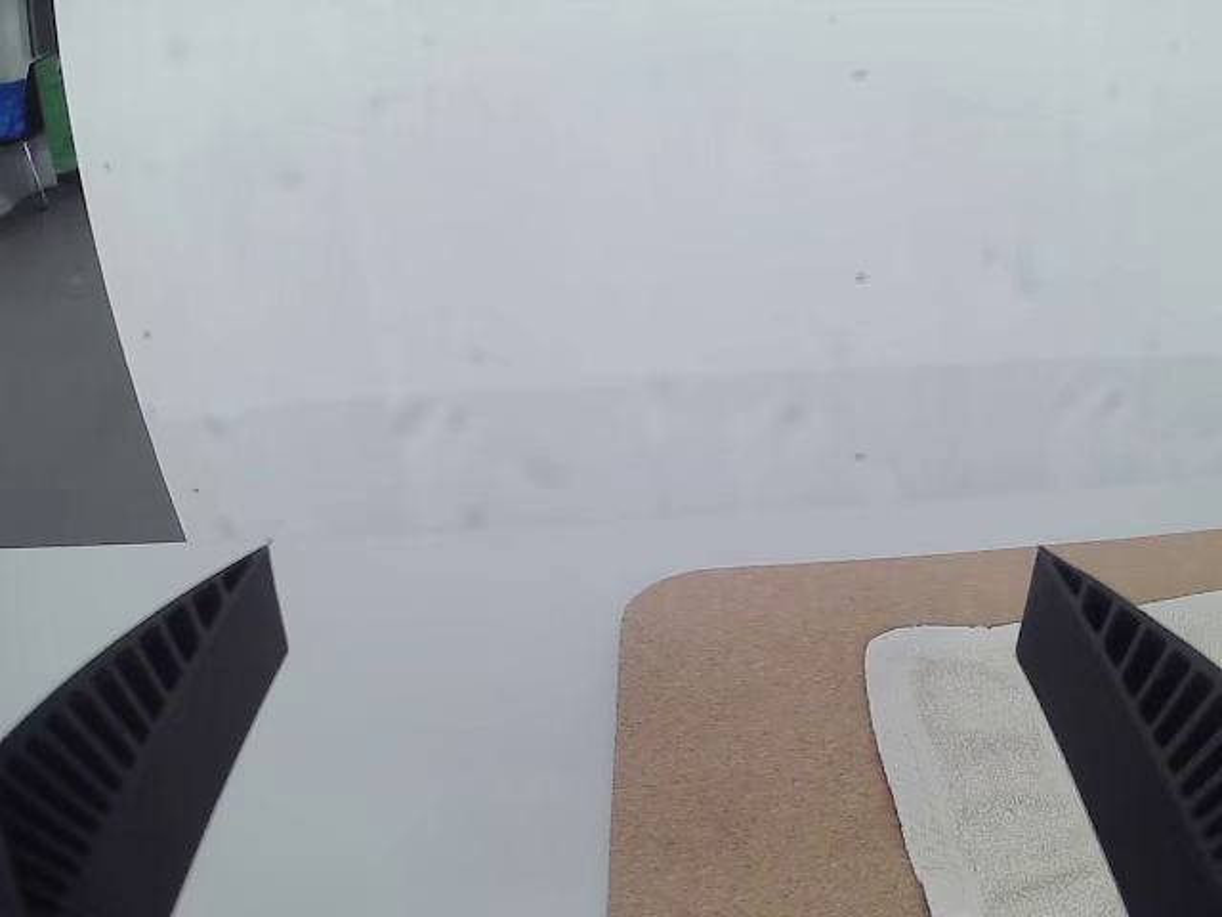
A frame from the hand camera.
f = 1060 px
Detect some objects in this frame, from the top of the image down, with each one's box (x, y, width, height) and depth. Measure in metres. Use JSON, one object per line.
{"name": "brown cork mat", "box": [609, 531, 613, 386], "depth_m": 0.363}
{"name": "white towel", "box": [865, 592, 357, 325], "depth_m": 0.334}

